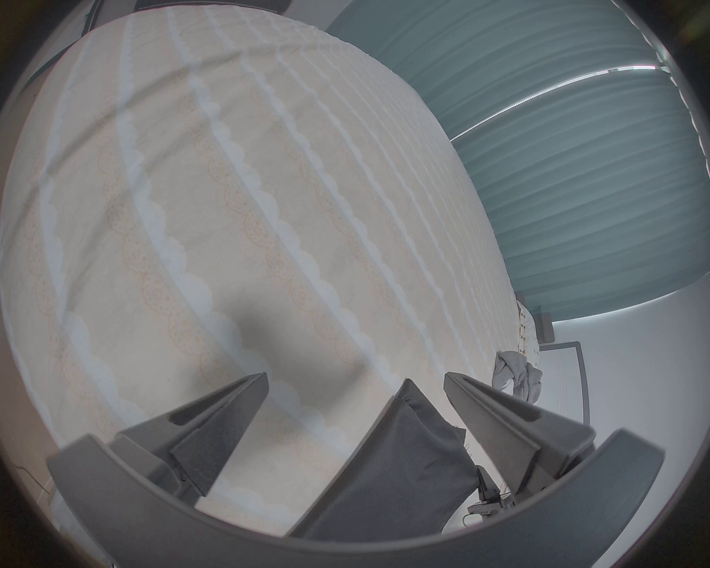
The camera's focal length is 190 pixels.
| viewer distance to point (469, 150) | 41.1 inches |
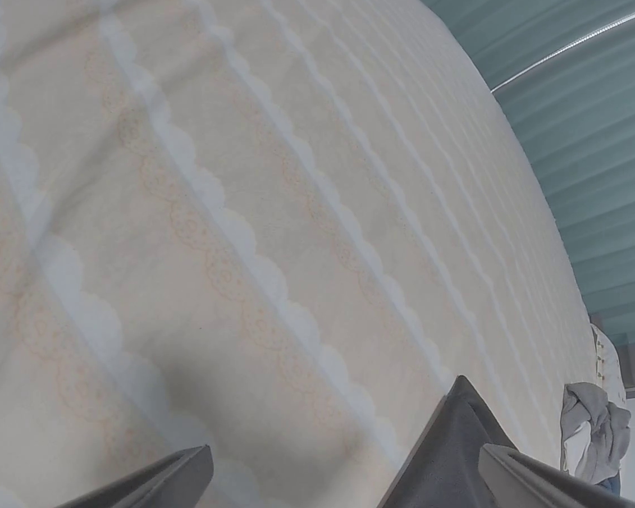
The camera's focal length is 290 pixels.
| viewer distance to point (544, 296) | 18.9 inches |
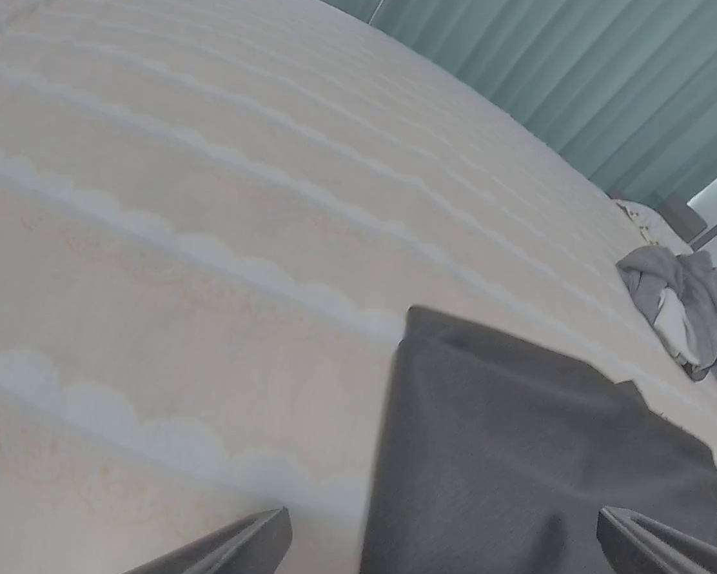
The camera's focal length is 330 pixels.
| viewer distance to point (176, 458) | 3.4 inches |
